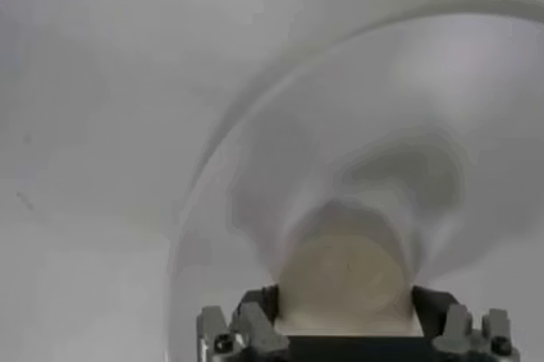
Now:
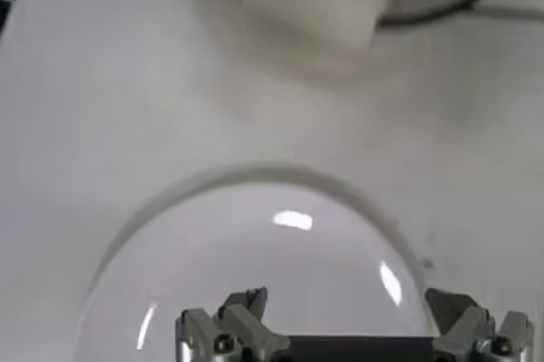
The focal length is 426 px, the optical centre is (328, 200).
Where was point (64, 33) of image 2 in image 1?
out of view
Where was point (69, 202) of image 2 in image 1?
[175, 34]
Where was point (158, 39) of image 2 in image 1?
out of view
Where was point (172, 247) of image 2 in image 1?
[328, 125]
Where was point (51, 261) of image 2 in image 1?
[145, 124]
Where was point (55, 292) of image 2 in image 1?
[149, 172]
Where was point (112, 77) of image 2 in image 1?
out of view
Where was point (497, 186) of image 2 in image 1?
out of view
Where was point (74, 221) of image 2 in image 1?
[181, 66]
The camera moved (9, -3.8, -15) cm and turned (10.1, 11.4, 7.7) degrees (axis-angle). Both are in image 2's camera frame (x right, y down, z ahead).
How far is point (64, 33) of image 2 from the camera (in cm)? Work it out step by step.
Same point in image 1: out of view, so can't triangulate
Estimated depth ≈ 39.1 cm
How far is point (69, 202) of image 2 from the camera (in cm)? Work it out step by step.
Same point in image 1: (175, 34)
Lens distortion: small
Without the rotation = (175, 34) rotated by (-10.1, -11.4, -7.7) degrees = (64, 132)
Parallax in y = 132 - 202 = -70 px
Pixels from centre = 132 - 200 = -68 px
Depth = (focal length × move down - pixels from centre × move ahead) / parallax = (426 × (-3.8) - (-68) × (-15)) / (-70) = (-1618.8 - 1020) / (-70) = -2638.8 / (-70) = 37.7 cm
